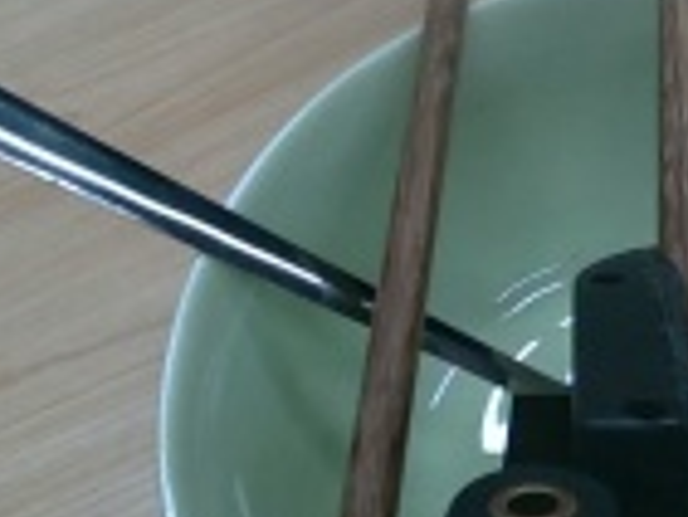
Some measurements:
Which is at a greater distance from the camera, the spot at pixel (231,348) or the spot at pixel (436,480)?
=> The spot at pixel (436,480).
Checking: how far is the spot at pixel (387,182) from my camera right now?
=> 17.0 cm.
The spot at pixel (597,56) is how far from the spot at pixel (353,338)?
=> 6.1 cm.
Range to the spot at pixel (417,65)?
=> 15.7 cm.
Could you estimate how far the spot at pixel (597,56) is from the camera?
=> 16.5 cm.
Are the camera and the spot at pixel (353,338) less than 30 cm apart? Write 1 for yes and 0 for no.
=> 1
